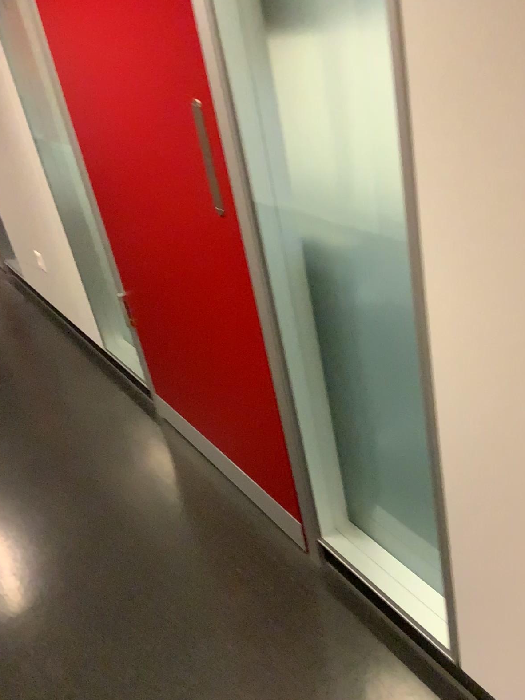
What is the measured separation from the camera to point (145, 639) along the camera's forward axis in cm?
168

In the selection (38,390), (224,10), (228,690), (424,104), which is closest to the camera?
(424,104)

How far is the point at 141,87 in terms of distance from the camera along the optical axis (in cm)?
154

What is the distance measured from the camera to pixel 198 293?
1.76m

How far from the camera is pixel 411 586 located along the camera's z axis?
151 cm

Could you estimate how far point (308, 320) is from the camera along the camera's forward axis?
1.50 metres

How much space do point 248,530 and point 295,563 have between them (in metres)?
0.19

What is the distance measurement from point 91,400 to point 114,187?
3.48 ft

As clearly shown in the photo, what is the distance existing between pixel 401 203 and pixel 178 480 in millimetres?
1469

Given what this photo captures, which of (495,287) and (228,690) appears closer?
(495,287)

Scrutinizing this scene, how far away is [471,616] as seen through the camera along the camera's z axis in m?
1.24

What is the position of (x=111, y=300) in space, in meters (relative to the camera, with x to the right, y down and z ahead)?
(-0.57, -0.19, 2.67)

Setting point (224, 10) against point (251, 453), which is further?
point (251, 453)

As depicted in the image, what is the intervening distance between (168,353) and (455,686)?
123 cm

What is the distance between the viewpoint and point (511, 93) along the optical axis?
2.43 feet

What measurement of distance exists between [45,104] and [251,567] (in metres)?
1.65

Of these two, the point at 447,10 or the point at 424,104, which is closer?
the point at 447,10

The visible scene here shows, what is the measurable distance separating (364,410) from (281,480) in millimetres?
417

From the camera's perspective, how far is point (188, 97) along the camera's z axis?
135cm

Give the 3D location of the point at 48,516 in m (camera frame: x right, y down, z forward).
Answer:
(-0.65, 0.51, 2.17)

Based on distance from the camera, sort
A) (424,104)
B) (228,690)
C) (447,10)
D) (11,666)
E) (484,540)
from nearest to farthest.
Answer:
(447,10), (424,104), (484,540), (228,690), (11,666)

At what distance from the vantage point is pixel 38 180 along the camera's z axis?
276 cm

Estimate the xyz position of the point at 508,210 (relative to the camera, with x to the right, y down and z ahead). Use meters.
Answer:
(0.28, -0.16, 0.81)
